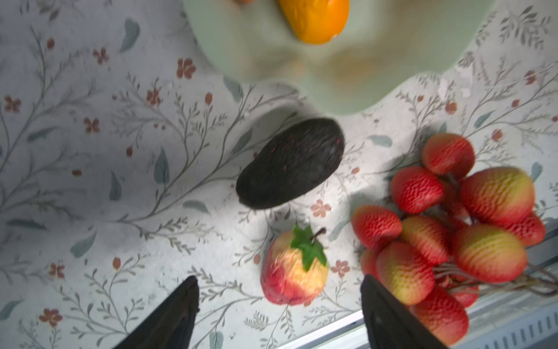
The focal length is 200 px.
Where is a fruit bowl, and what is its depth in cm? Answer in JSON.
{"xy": [400, 39], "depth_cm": 15.2}
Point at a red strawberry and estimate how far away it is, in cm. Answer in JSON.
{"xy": [415, 187], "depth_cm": 16.5}
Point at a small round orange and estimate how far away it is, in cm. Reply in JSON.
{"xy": [316, 18], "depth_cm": 13.4}
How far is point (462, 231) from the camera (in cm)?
14.1
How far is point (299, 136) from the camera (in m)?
0.14
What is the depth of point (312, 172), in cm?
13.6
